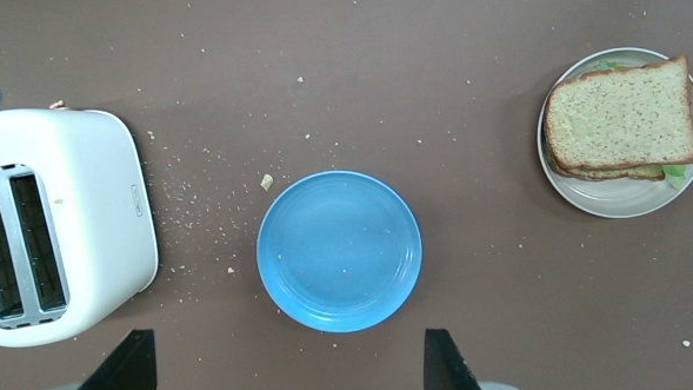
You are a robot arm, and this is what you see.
The toaster at pixel 46,215 right of the gripper? Format: JSON
=> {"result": false}
Is the toaster at pixel 46,215 still farther away than 50 cm along the line the tool tip is pointing? Format: JSON
=> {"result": false}
What's the approach distance from the fingertips to the blue plate at pixel 338,244 in centimetres? Format: JSON
=> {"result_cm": 39.4}
Could you work out how far sideways the hand must move to line up with the blue plate at pixel 338,244 in centimetres? Format: JSON Use signs: + is right.
=> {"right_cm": 3.2}
